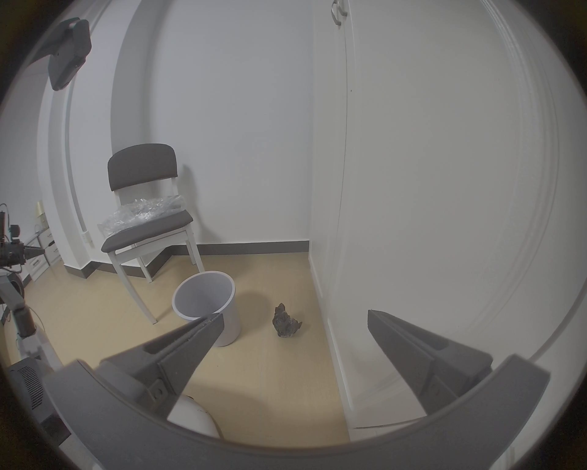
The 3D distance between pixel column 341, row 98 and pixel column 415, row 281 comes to 39.6 cm.
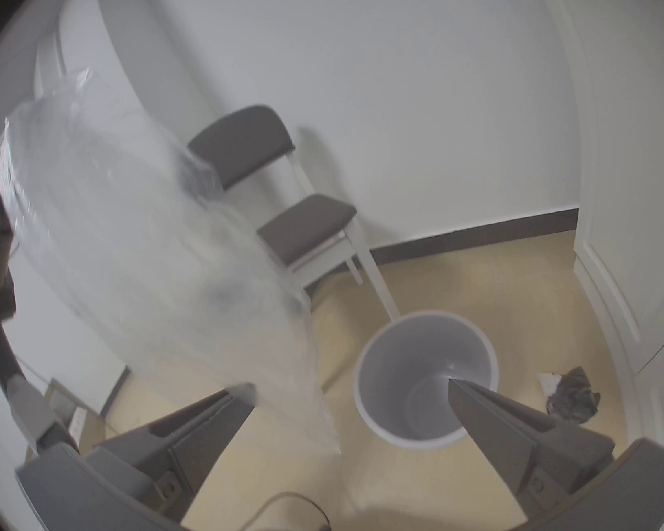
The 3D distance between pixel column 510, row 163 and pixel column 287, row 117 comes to 75.8 cm.
